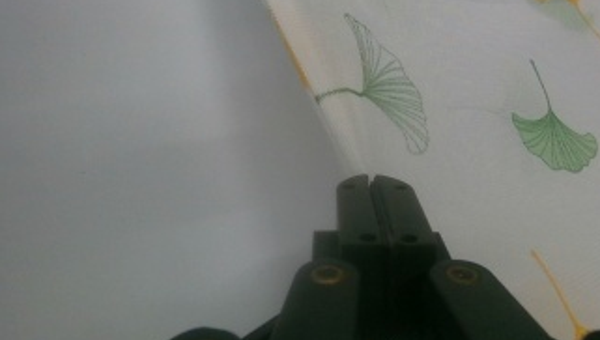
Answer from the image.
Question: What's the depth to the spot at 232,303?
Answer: 13.0 cm

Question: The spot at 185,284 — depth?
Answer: 12.8 cm

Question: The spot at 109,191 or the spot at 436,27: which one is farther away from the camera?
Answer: The spot at 436,27

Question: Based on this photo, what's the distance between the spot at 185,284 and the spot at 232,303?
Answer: 1.6 cm

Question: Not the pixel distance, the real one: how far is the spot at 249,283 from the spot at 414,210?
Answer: 6.6 cm

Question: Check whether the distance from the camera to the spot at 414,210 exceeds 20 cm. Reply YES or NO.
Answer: NO

